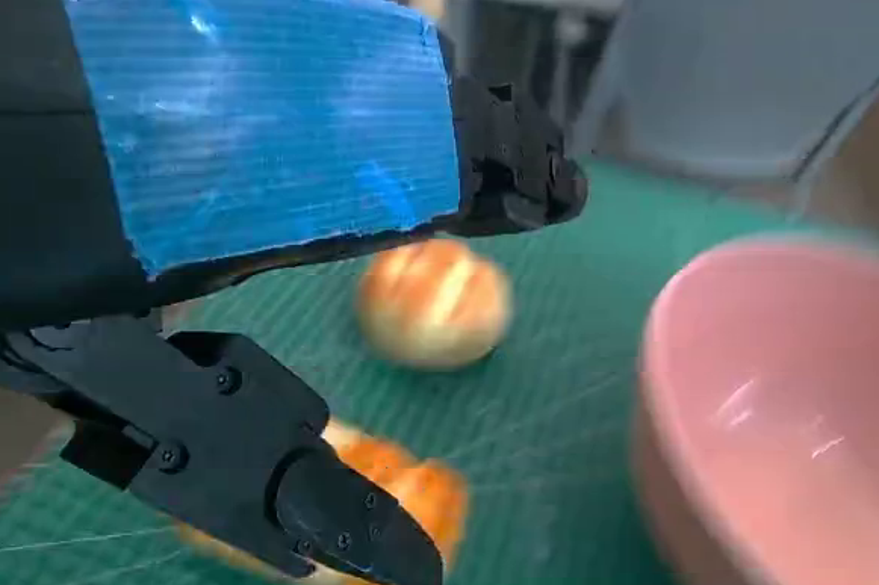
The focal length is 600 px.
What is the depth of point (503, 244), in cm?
40.0
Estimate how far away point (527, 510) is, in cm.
26.6
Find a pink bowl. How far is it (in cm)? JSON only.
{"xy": [795, 451], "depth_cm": 28.3}
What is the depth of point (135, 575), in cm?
22.7
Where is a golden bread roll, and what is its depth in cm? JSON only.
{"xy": [431, 301], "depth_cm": 30.5}
